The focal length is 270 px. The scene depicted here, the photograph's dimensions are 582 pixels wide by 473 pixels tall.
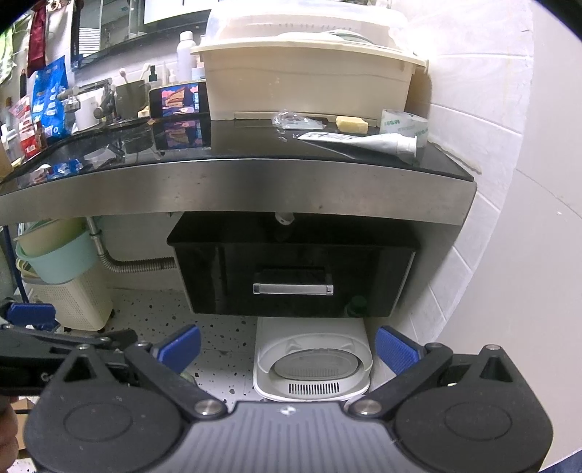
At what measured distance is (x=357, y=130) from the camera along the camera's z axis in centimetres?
38.6

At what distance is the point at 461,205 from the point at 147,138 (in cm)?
51.8

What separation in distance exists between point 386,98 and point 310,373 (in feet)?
2.222

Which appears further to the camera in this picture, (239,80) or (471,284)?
(239,80)

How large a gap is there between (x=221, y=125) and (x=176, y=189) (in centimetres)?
18.2

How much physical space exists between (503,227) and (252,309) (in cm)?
47.6

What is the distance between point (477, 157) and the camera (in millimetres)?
287

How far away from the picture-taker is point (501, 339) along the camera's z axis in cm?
24.1

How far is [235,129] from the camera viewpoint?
38.7 centimetres

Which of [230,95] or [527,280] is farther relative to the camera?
[230,95]

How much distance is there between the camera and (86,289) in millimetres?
766

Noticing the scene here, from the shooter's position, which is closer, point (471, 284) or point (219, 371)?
point (471, 284)

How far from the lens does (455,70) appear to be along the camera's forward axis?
288 millimetres

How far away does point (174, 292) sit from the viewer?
114.8 centimetres

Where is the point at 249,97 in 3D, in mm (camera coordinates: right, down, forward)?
(-84, -305, 420)

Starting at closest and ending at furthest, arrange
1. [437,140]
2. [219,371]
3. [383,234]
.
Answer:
[437,140] < [383,234] < [219,371]

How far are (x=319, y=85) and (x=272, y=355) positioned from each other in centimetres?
59.2

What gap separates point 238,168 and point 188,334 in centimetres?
23.2

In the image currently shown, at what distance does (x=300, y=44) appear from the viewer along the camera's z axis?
328mm

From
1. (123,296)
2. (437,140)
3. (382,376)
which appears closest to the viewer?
(437,140)

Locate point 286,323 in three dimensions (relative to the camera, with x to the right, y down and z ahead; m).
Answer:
(-0.023, 0.144, 0.650)

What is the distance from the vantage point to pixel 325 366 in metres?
0.665

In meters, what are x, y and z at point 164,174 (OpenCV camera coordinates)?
(-0.162, -0.112, 0.292)
